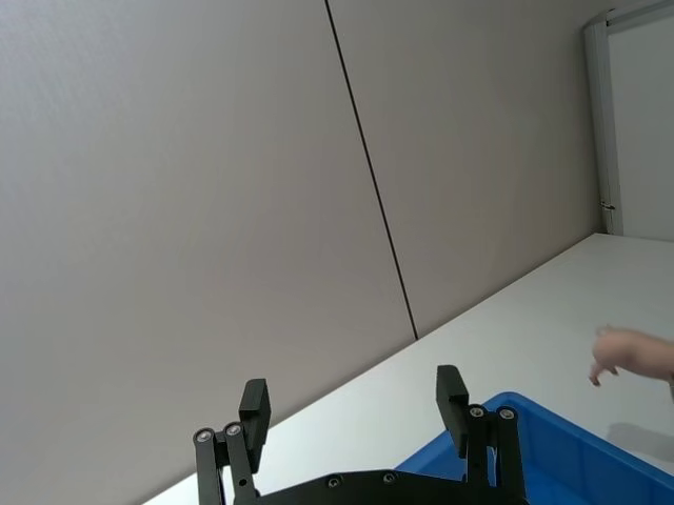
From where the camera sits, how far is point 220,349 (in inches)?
18.67

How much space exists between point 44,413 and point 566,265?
730 mm

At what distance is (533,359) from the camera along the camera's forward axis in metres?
0.497

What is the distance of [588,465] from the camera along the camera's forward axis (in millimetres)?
302

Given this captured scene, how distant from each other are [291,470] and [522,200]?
0.521 m

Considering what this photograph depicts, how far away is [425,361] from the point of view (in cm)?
54.9

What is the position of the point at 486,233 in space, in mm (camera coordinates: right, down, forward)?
(227, -20, 640)

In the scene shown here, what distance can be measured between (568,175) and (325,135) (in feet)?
1.510

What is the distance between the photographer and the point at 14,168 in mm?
369

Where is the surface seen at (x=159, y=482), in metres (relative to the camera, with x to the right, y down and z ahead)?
(-0.198, 0.262, 0.455)

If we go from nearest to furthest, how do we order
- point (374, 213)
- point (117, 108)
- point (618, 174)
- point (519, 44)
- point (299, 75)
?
point (117, 108) < point (299, 75) < point (374, 213) < point (519, 44) < point (618, 174)

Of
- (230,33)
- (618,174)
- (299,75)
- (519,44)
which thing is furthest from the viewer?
(618,174)

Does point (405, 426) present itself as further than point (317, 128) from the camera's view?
No

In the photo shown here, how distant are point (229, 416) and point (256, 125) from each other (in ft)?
1.107

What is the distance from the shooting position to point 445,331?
0.600 metres

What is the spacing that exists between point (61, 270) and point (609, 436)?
534 millimetres

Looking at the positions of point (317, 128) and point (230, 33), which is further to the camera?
point (317, 128)

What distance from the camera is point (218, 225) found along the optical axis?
17.93 inches

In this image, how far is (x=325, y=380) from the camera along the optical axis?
0.543m

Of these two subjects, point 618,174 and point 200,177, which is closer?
point 200,177

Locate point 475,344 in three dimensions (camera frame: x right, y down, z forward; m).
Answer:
(0.183, 0.132, 0.554)

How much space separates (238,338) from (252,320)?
0.025 m

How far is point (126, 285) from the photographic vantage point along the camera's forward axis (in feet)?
1.383
